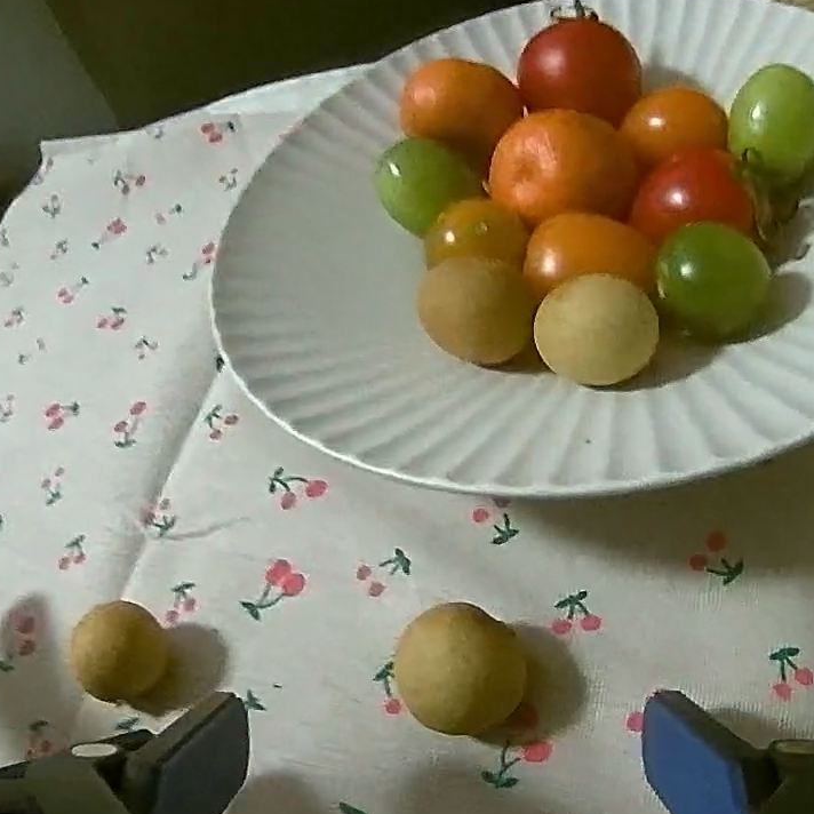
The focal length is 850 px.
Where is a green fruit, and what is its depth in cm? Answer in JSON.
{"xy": [420, 178], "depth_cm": 22.5}
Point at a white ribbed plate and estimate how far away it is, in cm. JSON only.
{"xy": [318, 277], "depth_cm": 23.0}
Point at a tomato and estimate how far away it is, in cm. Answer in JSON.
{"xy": [686, 189], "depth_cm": 19.6}
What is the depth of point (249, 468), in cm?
23.5
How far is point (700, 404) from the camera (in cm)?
17.1
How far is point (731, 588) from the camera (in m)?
0.177
